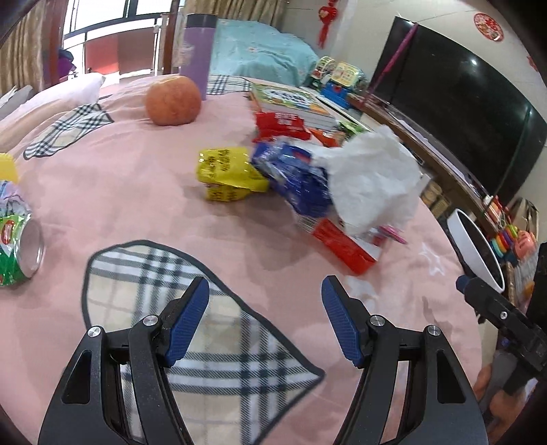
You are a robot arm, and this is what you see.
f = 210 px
The distance of the blue wrapper at (297, 178) from the red box at (345, 245) is about 7 cm.
Relative to the camera, the pink bedspread at (136, 191) sits at a depth of 18 cm.
In the depth comparison of the blue wrapper at (297, 178) and the crumpled white tissue at (372, 181), the closer one is the crumpled white tissue.
The real-world distance between the pink bedspread at (136, 191) and the crumpled white tissue at (372, 181) is approximately 21 cm.
Of the spot at pixel (397, 159) and the yellow packet at (225, 174), the one farther from the camera is the yellow packet at (225, 174).
The spot at pixel (301, 114) has a depth from the camera of 36 cm.
